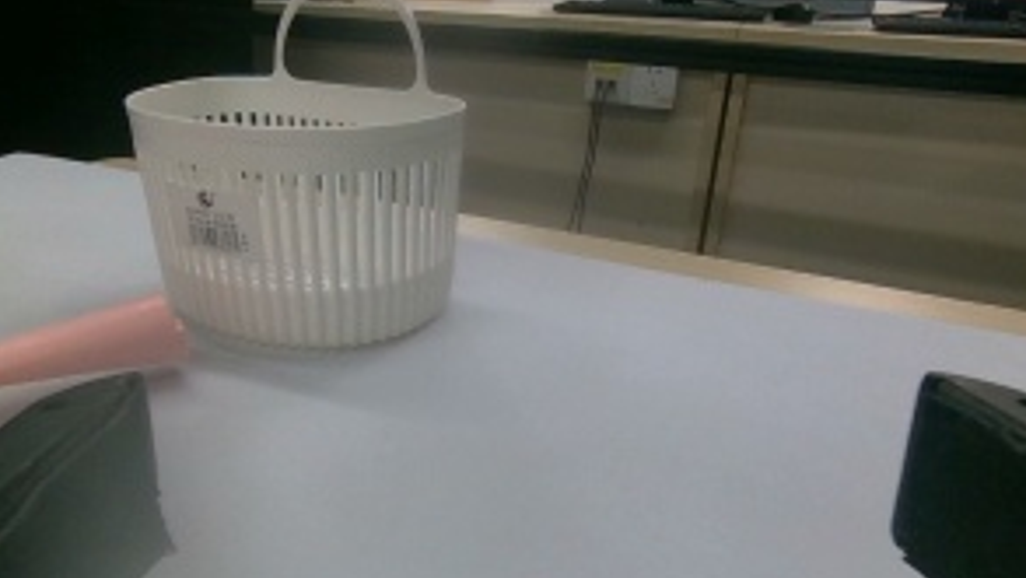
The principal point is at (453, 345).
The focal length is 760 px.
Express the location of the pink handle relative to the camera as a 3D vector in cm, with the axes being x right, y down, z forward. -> -12.7, -0.3, 29.7
